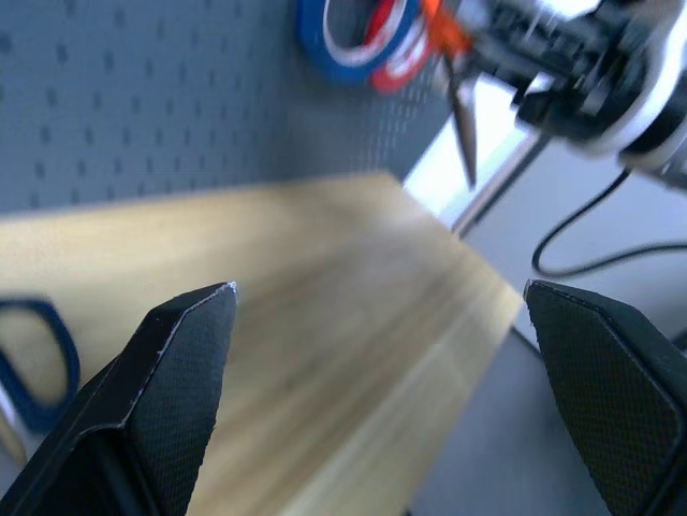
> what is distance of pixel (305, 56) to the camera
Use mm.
Approximately 347 mm.
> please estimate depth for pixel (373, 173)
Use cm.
Looks like 63.9 cm.
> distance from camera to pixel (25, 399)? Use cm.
It's roughly 19.1 cm from the lens.
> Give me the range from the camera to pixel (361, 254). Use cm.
It's about 46.0 cm away.
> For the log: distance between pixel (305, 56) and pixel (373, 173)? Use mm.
My estimate is 304 mm.
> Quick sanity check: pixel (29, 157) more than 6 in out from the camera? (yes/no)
yes
